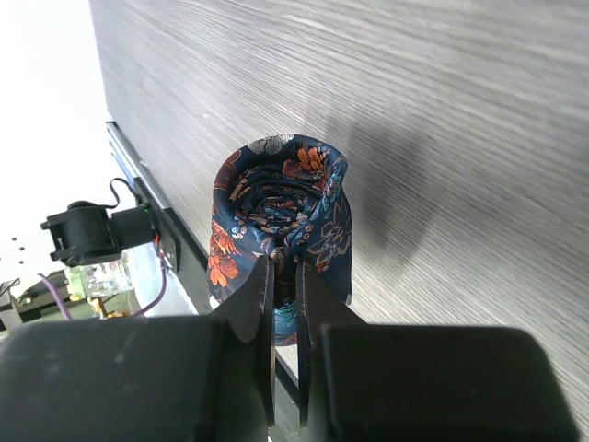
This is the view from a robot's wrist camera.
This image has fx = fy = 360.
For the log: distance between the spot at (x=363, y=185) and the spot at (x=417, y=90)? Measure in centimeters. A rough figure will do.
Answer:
6 cm
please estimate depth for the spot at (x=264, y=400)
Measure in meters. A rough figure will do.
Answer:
0.08 m
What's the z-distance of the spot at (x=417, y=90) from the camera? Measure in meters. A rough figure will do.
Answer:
0.16 m
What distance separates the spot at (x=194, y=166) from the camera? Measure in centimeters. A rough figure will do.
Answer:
40 cm
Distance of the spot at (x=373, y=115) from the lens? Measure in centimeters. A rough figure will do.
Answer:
18 cm
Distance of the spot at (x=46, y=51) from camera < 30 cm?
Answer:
no
